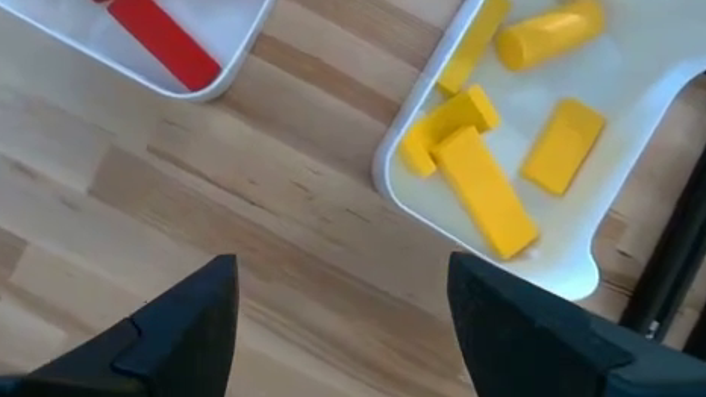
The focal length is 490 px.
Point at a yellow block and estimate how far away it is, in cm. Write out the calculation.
Location: (573, 128)
Opposite edges: (540, 185), (586, 106)
Span in the image = √((586 - 540)² + (185 - 106)²) = 91 px
Physical span ≈ 6.4 cm
Depth = focal length × physical span / span in the image = 490 × 6.4 / 91 = 34.5 cm
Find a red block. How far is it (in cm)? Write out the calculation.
Location: (135, 11)
Opposite edges: (152, 52), (178, 25)
Span in the image = √((178 - 152)² + (52 - 25)²) = 37 px
Physical span ≈ 2.4 cm
Depth = focal length × physical span / span in the image = 490 × 2.4 / 37 = 31.8 cm
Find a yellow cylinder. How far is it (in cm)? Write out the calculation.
Location: (556, 31)
Opposite edges: (499, 55), (603, 13)
Span in the image = √((603 - 499)² + (55 - 13)²) = 112 px
Physical span ≈ 7.4 cm
Depth = focal length × physical span / span in the image = 490 × 7.4 / 112 = 32.4 cm
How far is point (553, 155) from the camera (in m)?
0.34
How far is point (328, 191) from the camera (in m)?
0.34
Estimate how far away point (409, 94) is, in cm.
33.6
